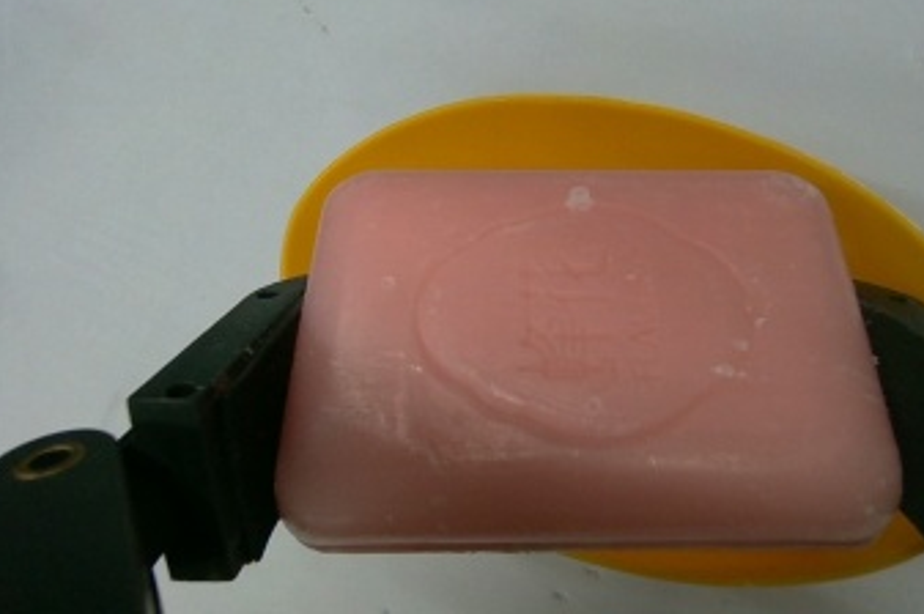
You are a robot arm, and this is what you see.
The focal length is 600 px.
How wide should I open the fingers to get around the pink soap bar seen at 585,382, in cm? Answer in JSON. -> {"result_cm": 5.0}
I need to know which is nearer the camera, the pink soap bar seen at 585,382 or the oval yellow dish seen at 514,130. Answer in JSON. -> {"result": "pink soap bar"}
Next: overall length of the pink soap bar seen at 585,382. Answer in cm. Answer in JSON. -> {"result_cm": 7.5}
How far do you reckon the pink soap bar seen at 585,382 is from the oval yellow dish seen at 514,130, in cm? Answer in JSON. -> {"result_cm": 6.4}
